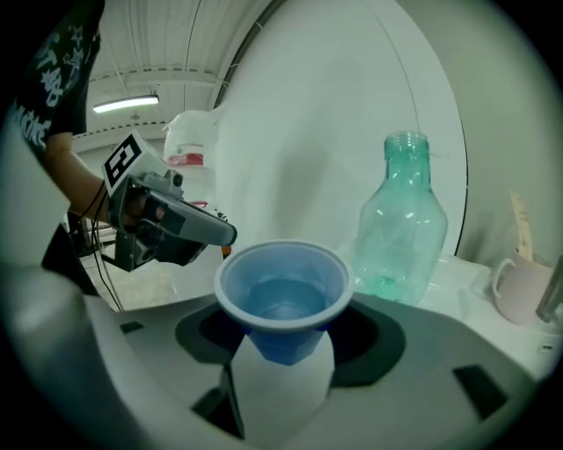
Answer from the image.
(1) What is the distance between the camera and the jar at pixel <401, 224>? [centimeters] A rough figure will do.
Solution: 13
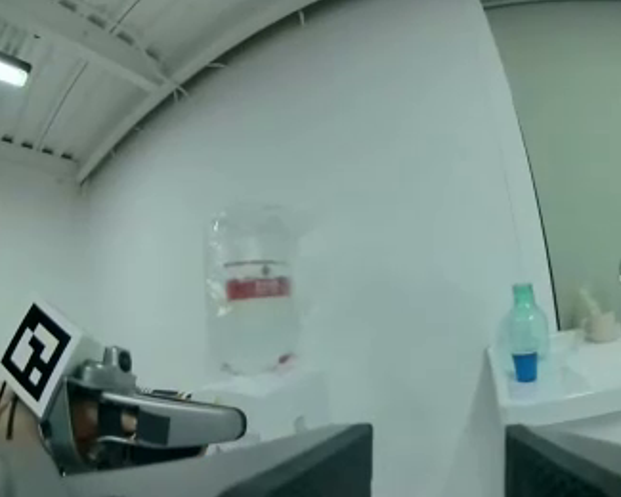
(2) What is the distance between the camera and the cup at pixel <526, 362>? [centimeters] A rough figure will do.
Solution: 49
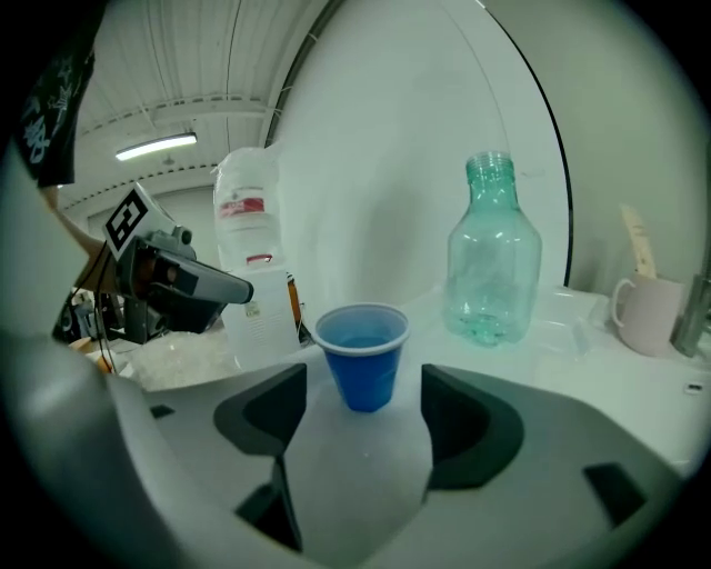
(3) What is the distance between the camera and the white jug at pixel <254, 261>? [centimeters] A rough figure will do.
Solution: 61
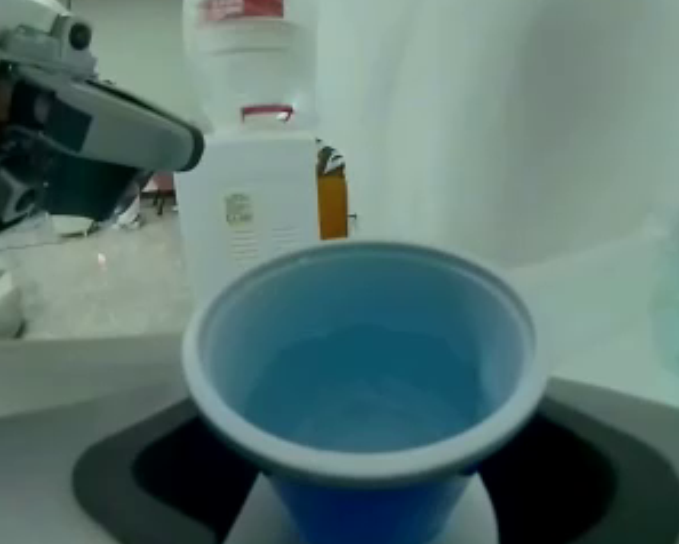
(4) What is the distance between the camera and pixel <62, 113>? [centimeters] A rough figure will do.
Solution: 14
